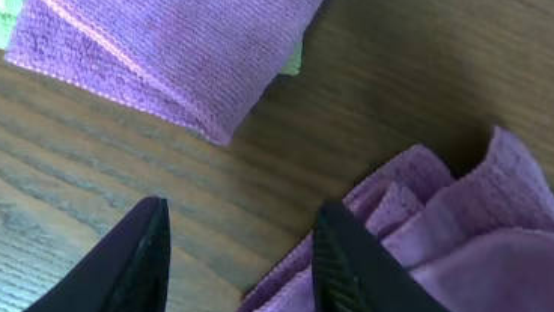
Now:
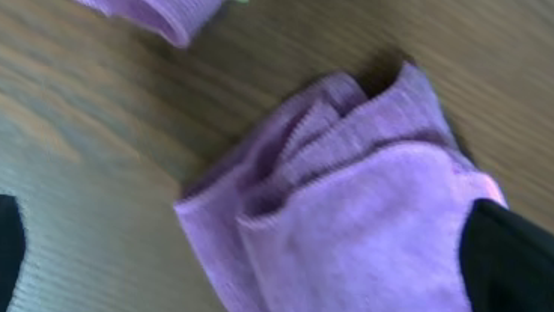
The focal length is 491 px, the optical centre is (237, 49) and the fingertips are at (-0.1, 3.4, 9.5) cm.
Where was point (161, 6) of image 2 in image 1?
[192, 104]
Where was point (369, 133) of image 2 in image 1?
[459, 220]
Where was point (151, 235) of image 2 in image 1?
out of view
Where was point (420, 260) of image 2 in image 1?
out of view
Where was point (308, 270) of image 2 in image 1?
out of view
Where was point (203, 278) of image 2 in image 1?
out of view
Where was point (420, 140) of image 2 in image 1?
[526, 227]
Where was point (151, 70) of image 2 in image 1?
[198, 162]
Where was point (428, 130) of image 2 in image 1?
[534, 212]
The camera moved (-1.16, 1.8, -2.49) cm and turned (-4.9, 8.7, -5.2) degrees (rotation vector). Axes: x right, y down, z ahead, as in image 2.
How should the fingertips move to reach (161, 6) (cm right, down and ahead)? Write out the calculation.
Match in image 1: (192, 104)
Lens distortion: small
Without the rotation = (192, 104) rotated by (4.9, -8.7, 5.2) degrees = (113, 55)
Parallax in y = 55 - 6 = 49 px
Pixels from centre = 55 - 49 = 6 px
Depth = (focal length × move down - pixels from centre × move ahead) / parallax = (491 × 1.8 - 6 × (-2.49)) / 49 = (883.8 - (-14.94)) / 49 = 898.74 / 49 = 18.3 cm
Right of the camera = (x - centre x) × depth / focal length = (161 - 237) × 18.3 / 491 = -2.8 cm
Down from the camera = (y - centre y) × depth / focal length = (6 - 49) × 18.3 / 491 = -1.6 cm
Offset = (right, down, depth) - fingertips = (-2.8, -1.6, 18.3) - (-0.1, 3.4, 9.5) = (-2.7, -5.0, 8.8) cm
Is that point where the fingertips would close? no
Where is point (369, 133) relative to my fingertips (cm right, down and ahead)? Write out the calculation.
Match in image 1: (459, 220)
Lens distortion: small
Without the rotation = (459, 220) rotated by (4.9, -8.7, 5.2) degrees = (357, 181)
Parallax in y = 181 - 133 = 48 px
Pixels from centre = 181 - 49 = 132 px
Depth = (focal length × move down - pixels from centre × move ahead) / parallax = (491 × 1.8 - 132 × (-2.49)) / 48 = (883.8 - (-328.68)) / 48 = 1212.48 / 48 = 25.3 cm
Right of the camera = (x - centre x) × depth / focal length = (369 - 237) × 25.3 / 491 = 6.8 cm
Down from the camera = (y - centre y) × depth / focal length = (133 - 49) × 25.3 / 491 = 4.3 cm
Offset = (right, down, depth) - fingertips = (6.8, 4.3, 25.3) - (-0.1, 3.4, 9.5) = (6.9, 0.9, 15.8) cm
Is that point where the fingertips would close? no
